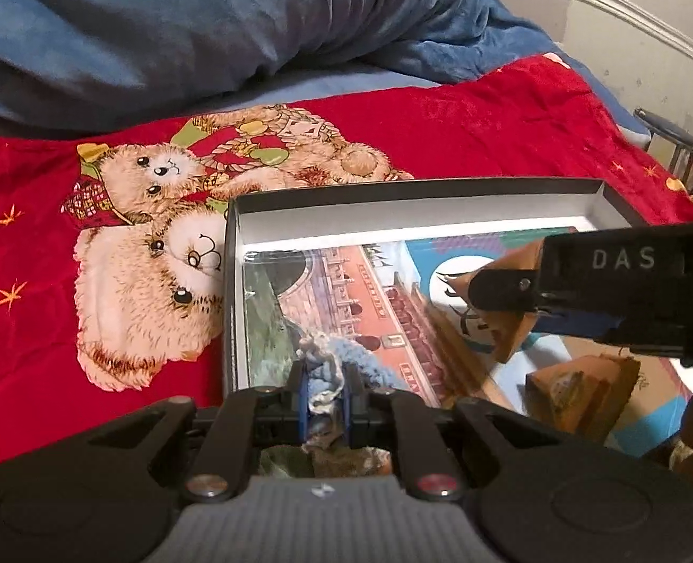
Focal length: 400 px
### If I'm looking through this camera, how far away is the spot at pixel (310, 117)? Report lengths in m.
0.427

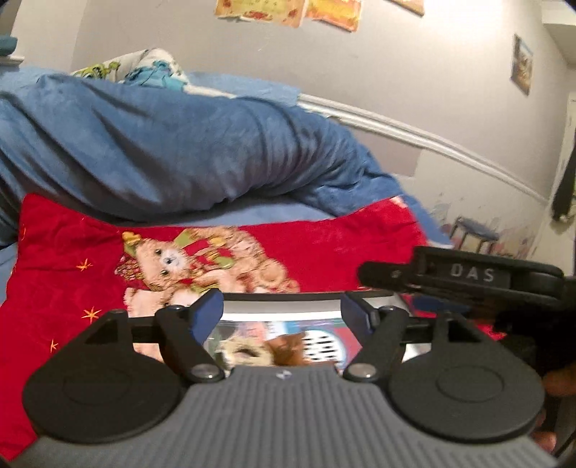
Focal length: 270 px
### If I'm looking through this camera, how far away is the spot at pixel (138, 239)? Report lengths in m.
0.457

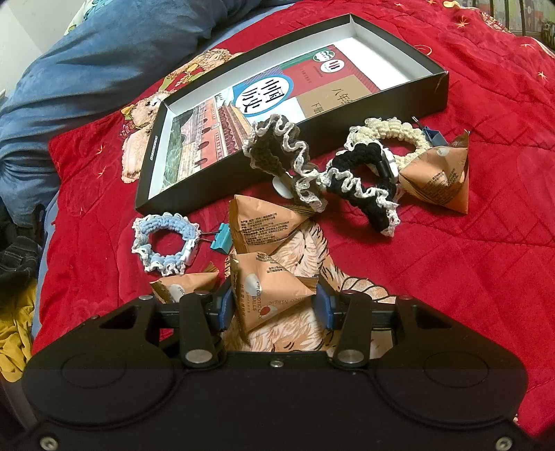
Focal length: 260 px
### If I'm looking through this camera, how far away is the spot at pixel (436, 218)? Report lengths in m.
0.150

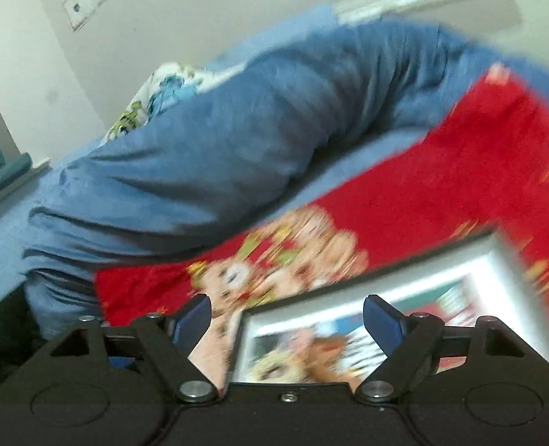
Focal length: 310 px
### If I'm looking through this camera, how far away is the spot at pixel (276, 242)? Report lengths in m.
0.534

